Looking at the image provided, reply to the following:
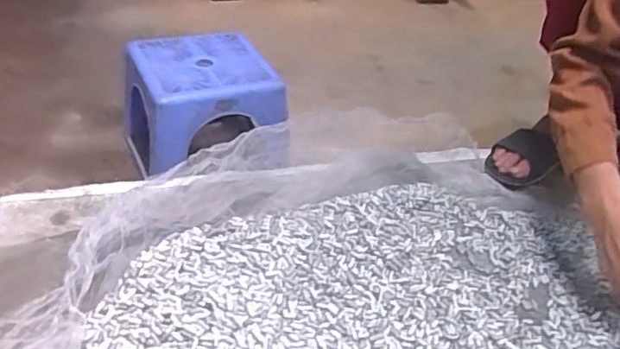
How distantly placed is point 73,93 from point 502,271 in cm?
94.0

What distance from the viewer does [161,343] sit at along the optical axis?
562mm

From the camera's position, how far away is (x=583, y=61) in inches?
30.01

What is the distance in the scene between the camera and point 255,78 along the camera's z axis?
3.206 feet

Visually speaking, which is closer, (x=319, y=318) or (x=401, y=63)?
(x=319, y=318)

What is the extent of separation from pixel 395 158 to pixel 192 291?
411 millimetres

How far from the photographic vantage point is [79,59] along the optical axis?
4.510 feet

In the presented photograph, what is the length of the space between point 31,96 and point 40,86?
1.42 inches

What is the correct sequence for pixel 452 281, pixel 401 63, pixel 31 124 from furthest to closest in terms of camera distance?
pixel 401 63
pixel 31 124
pixel 452 281

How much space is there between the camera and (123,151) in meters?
1.12

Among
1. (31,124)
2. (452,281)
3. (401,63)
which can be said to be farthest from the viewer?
(401,63)

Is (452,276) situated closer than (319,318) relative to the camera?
No

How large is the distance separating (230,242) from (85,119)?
64.0 cm

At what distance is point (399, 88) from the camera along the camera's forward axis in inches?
59.97

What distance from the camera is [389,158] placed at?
904 mm

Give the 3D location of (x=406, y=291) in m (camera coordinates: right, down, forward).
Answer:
(0.117, 0.143, 0.728)

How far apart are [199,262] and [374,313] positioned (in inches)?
8.24

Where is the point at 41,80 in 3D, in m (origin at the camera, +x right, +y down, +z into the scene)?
(-0.579, -0.202, 1.285)

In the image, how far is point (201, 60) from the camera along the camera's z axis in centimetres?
100.2

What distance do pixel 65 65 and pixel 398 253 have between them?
96.6cm

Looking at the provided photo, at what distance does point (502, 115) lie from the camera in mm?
1464

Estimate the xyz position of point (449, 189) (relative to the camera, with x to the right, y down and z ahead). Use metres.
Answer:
(0.209, 0.023, 0.893)
